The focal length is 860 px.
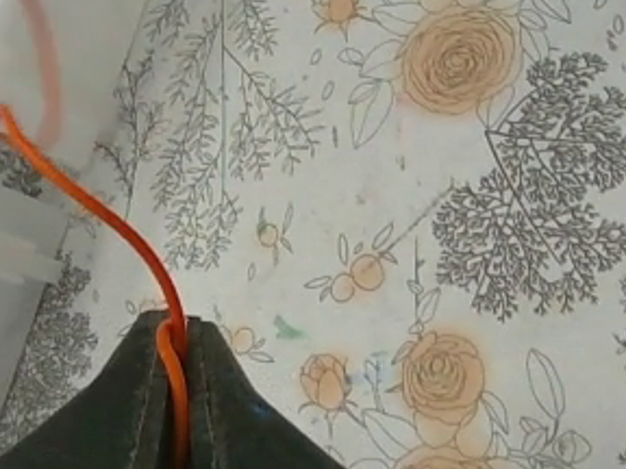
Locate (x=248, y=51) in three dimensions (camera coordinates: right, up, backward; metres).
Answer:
(-0.026, 0.073, -0.337)

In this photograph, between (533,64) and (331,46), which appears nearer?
(533,64)

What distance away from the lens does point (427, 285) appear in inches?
11.05

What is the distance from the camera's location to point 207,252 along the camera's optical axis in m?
0.32

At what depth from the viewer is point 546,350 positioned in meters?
0.26

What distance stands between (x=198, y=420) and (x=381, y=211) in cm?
20.4

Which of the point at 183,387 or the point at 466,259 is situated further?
the point at 466,259

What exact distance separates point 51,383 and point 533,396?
0.19 m

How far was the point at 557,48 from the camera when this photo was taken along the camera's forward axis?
28.2 centimetres

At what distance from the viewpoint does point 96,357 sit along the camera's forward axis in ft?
1.09

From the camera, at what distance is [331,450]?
28.0 centimetres

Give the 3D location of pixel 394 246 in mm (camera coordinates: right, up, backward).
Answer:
(26, -4, -289)

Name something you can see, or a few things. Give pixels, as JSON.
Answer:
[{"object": "orange cable", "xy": [144, 259]}]

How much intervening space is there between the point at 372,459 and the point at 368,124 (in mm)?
114

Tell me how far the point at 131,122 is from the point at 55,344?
99 mm

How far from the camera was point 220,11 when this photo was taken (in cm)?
35.0

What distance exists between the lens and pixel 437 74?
298mm

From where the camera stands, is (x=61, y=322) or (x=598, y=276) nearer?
(x=598, y=276)
